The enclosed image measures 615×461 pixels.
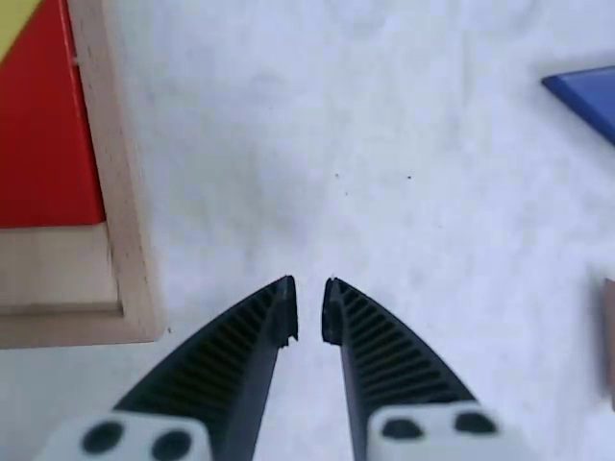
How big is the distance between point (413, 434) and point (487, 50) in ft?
0.41

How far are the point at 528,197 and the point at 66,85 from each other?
0.522 ft

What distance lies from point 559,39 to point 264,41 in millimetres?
97

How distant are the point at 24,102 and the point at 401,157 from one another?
126 mm

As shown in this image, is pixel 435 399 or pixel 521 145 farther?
pixel 521 145

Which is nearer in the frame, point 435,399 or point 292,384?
point 435,399

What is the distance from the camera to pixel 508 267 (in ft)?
0.53

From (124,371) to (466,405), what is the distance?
0.451ft

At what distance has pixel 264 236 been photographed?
0.533ft

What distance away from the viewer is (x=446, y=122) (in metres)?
0.15

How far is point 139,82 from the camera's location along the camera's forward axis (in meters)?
0.15

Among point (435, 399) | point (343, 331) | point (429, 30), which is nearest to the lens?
point (435, 399)

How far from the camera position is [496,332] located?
0.544ft

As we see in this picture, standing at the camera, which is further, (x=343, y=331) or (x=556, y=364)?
(x=556, y=364)

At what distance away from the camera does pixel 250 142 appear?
15.4 centimetres

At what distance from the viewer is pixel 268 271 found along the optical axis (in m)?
0.17

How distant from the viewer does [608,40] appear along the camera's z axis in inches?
5.64

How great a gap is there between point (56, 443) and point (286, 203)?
0.340 ft

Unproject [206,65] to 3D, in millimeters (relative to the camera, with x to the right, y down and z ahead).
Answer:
(-33, -54, 150)

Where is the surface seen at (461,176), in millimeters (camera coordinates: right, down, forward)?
(57, -17, 155)

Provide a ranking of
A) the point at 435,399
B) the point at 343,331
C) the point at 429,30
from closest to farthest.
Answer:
1. the point at 435,399
2. the point at 343,331
3. the point at 429,30

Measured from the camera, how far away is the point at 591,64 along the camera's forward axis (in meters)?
0.14

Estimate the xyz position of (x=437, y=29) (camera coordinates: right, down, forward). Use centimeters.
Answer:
(4.5, -6.5, 14.6)
